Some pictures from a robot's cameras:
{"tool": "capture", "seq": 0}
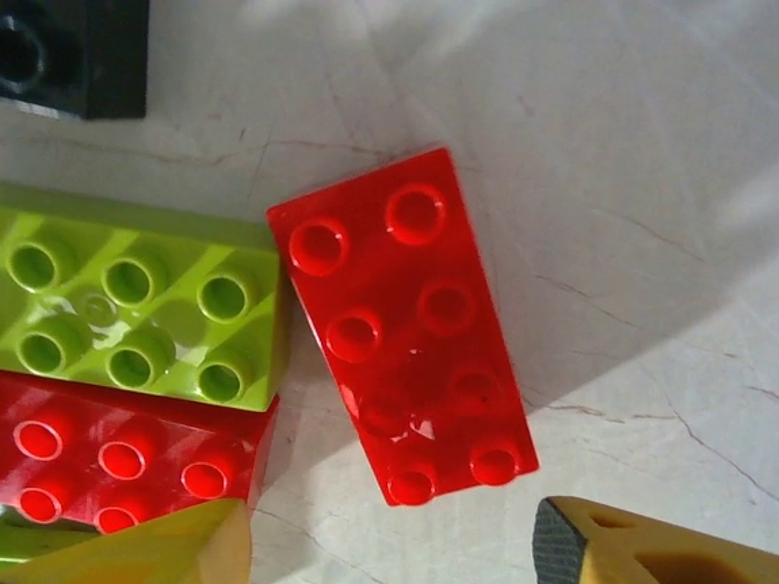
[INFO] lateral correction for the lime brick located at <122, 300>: left
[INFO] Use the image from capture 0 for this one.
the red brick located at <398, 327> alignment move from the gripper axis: 1 millimetre to the right / 32 millimetres up
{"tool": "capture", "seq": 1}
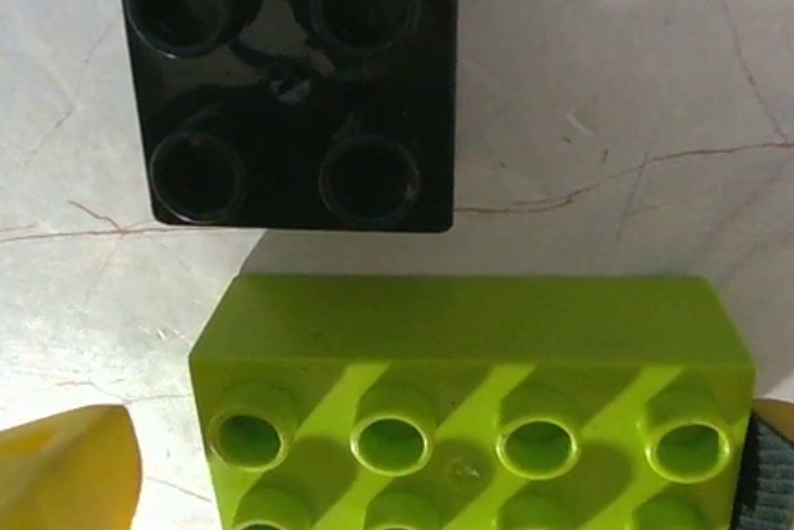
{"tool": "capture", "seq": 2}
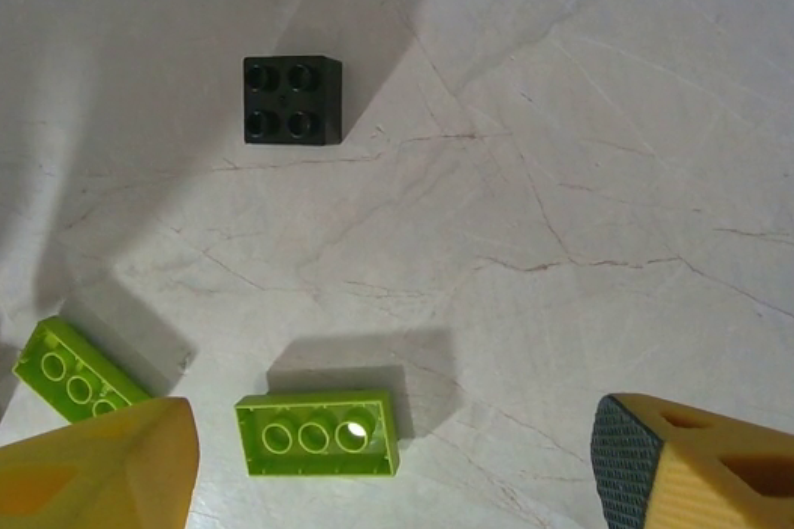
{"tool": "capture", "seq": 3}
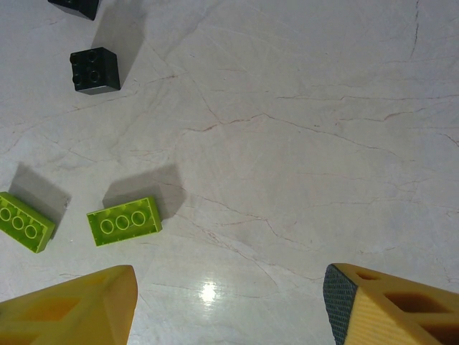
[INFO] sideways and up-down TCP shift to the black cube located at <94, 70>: 109 millimetres to the left / 48 millimetres up
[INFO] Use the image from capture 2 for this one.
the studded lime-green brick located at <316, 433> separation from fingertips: 159 millimetres
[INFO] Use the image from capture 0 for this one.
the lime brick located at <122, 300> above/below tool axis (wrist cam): 37 millimetres up
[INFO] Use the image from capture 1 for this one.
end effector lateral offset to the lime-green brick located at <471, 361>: 5 millimetres to the right
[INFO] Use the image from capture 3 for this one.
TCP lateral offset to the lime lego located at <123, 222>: 93 millimetres to the left
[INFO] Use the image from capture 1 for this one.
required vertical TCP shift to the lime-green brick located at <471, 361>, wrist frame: 18 millimetres up
